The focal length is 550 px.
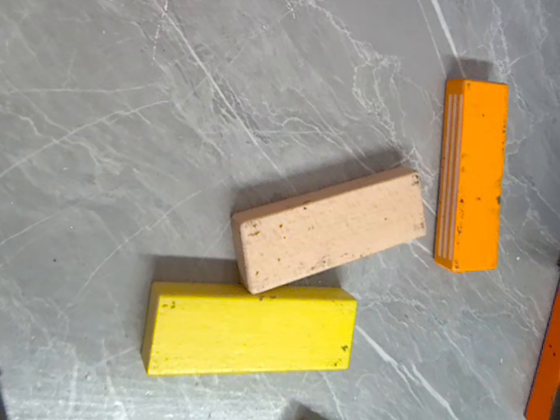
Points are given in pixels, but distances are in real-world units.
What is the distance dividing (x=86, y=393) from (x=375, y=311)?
0.131 meters

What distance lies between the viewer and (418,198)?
0.851 ft

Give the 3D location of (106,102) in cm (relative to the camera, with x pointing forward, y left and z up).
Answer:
(21.0, 6.7, 4.0)

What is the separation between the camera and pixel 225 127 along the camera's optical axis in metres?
0.232

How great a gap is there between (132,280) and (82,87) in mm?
74

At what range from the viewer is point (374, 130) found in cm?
26.0

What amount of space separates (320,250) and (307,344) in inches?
1.49

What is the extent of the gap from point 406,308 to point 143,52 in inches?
6.74

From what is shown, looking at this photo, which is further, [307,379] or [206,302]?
[307,379]

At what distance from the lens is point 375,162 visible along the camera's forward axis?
0.865 feet

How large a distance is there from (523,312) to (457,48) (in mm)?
141

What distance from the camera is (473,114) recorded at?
264 millimetres

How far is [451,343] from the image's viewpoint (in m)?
0.300

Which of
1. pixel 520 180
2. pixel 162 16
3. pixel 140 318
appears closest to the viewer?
pixel 162 16

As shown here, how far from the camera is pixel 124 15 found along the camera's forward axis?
0.673 feet

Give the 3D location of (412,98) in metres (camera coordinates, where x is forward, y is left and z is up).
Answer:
(0.265, -0.065, 0.052)

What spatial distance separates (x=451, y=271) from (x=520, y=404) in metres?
0.089

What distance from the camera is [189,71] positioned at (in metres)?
0.220

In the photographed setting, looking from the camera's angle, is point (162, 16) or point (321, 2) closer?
point (162, 16)

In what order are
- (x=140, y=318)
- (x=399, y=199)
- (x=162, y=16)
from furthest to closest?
1. (x=399, y=199)
2. (x=140, y=318)
3. (x=162, y=16)

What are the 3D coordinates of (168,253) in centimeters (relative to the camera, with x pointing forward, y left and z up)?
(23.4, 4.6, -1.4)

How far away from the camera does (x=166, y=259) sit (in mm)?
234

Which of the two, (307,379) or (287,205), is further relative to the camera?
(307,379)
